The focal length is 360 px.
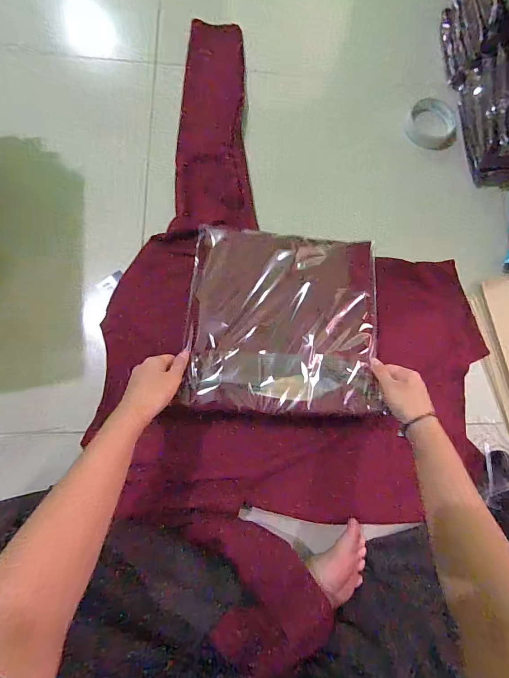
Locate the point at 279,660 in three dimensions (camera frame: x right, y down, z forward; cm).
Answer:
(2.8, 32.9, 38.0)

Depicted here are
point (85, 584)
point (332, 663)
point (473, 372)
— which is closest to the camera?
point (85, 584)

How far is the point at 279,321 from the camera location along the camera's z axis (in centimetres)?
49.2

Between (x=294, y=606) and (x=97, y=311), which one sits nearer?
(x=294, y=606)

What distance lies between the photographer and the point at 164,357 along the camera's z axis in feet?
1.534

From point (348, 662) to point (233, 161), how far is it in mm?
647

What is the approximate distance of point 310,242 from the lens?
536 mm

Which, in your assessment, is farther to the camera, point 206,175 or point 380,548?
point 206,175

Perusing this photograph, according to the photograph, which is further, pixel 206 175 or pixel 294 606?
pixel 206 175

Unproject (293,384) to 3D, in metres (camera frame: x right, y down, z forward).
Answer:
(0.051, 0.056, 0.455)

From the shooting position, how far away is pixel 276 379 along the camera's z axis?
1.512 ft

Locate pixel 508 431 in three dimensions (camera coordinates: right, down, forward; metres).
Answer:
(0.383, 0.137, 0.517)

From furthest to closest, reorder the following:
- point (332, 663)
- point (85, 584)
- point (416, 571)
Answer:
1. point (416, 571)
2. point (332, 663)
3. point (85, 584)

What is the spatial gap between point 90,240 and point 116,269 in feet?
0.189

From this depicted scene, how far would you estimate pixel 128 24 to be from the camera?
1.046m

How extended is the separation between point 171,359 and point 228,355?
0.072 metres

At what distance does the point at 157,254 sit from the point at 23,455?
12.87 inches

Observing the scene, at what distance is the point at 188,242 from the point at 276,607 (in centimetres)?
48.0

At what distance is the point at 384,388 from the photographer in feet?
1.458

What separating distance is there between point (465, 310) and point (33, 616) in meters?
0.605

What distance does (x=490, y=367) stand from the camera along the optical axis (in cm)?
53.1

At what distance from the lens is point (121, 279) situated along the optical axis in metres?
0.537

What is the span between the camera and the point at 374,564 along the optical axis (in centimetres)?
47.7
